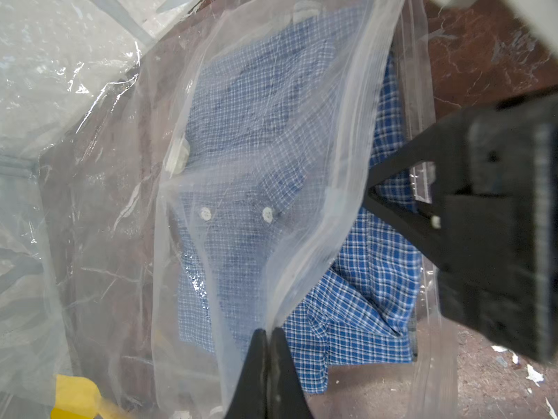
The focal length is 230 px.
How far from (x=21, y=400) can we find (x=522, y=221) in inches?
25.99

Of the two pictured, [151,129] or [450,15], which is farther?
[151,129]

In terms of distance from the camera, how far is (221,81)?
10.23 inches

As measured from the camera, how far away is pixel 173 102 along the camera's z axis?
320mm

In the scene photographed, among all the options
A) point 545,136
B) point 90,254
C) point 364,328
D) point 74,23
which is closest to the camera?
point 545,136

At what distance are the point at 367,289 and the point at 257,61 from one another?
0.221m

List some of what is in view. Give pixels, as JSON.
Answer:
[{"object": "round white valve", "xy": [179, 152]}]

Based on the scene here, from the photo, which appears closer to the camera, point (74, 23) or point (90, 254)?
point (74, 23)

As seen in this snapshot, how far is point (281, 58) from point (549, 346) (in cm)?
23.3

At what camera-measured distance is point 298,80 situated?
0.666 ft

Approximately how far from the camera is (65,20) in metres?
0.302

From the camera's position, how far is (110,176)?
36.7 cm

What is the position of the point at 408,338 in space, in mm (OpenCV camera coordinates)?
(98, 91, 181)

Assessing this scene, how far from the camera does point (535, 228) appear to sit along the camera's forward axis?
6.7 cm

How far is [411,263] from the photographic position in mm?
174

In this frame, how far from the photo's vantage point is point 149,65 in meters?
0.342

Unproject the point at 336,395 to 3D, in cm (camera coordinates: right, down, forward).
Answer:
(5.5, 16.7, 22.8)

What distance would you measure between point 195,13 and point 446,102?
0.325 metres
